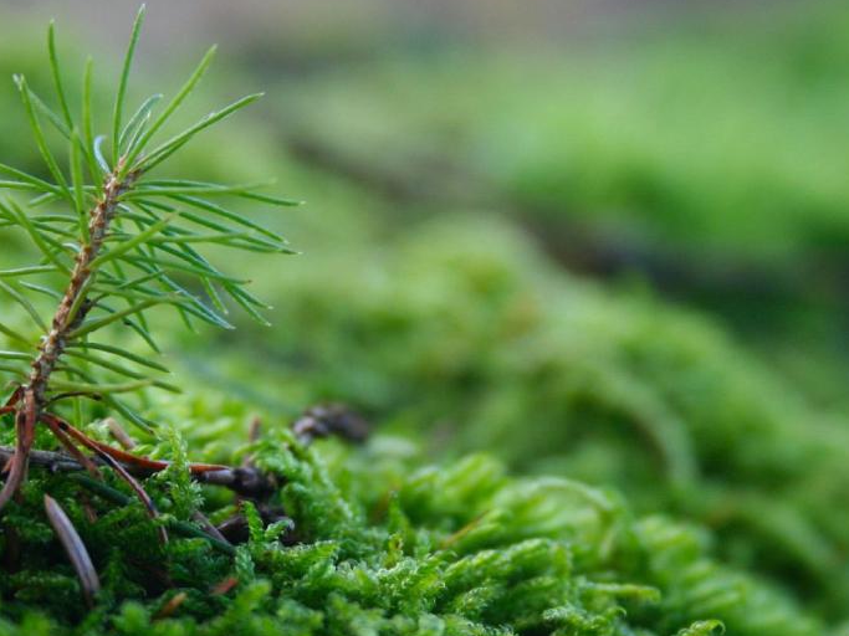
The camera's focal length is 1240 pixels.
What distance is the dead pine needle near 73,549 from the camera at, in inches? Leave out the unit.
5.7

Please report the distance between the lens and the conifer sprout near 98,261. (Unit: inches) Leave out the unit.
5.9

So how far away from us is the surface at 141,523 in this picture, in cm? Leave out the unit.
14.9

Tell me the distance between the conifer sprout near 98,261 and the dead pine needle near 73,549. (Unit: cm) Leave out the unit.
3.4

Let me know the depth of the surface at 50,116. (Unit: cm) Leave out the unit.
15.0

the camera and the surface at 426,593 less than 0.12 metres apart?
No

